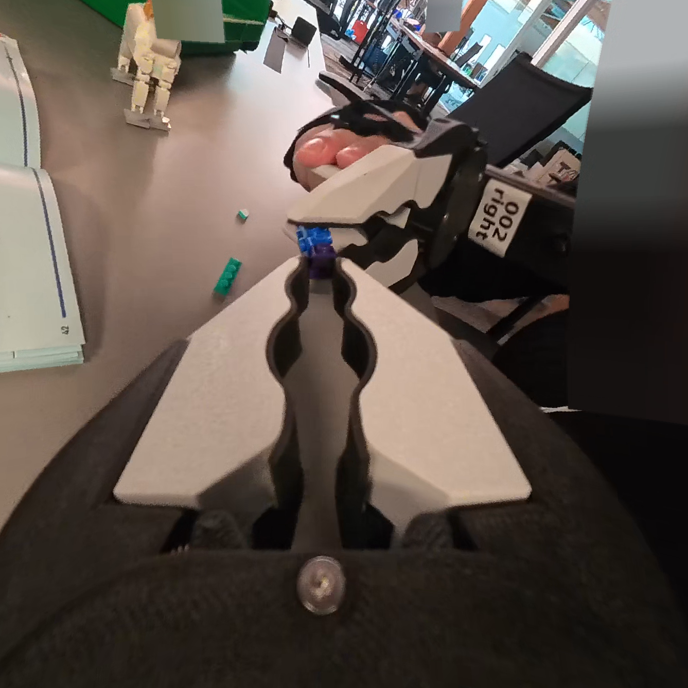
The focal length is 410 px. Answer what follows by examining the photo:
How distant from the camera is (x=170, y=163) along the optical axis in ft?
0.943

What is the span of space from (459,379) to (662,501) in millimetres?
201

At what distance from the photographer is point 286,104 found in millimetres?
512

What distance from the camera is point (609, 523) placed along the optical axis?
0.065 metres

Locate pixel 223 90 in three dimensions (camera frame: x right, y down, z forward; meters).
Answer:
(-0.134, -0.282, 0.428)

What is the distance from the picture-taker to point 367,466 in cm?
7.8

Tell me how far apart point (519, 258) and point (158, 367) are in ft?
0.709

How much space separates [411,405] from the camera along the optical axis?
0.081 m

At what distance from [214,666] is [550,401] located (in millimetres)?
280

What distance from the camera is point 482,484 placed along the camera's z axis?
69mm

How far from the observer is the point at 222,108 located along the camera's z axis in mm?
394

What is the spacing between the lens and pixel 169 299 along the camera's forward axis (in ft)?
0.696

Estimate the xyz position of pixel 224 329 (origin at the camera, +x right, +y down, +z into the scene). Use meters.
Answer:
(-0.028, -0.004, 0.098)

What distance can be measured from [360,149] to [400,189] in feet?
0.086

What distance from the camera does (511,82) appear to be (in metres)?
0.965

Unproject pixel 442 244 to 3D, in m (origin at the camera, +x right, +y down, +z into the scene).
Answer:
(0.057, -0.059, 0.239)

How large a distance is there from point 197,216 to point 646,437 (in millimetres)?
296

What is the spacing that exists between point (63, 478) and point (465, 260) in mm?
353
